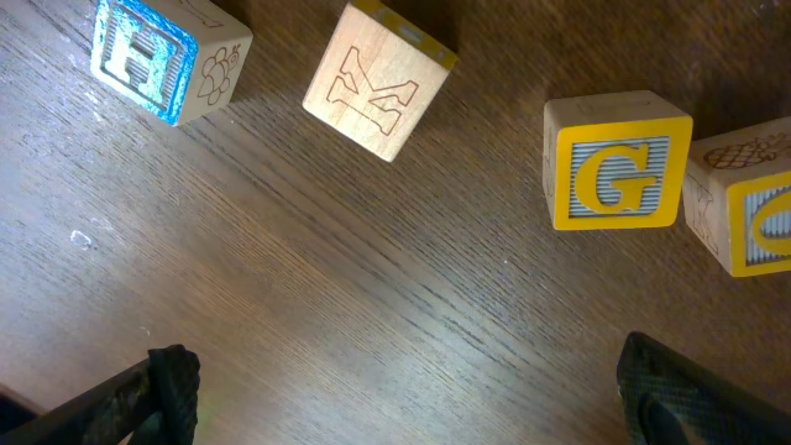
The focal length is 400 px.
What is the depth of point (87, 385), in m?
0.273
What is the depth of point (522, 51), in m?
0.121
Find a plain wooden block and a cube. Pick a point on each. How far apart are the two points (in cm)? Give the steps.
Plain wooden block: pixel (737, 181), depth ≈ 10.1 cm
Cube: pixel (616, 135), depth ≈ 10.0 cm
Difference across the image ≈ 3.3 cm
Depth difference = 10.1 - 10.0 = 0.1 cm
Straight-line distance = sqrt(difference across the image^2 + depth difference^2) = sqrt(3.3^2 + 0.1^2) = 3.3 cm
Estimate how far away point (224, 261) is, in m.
0.188
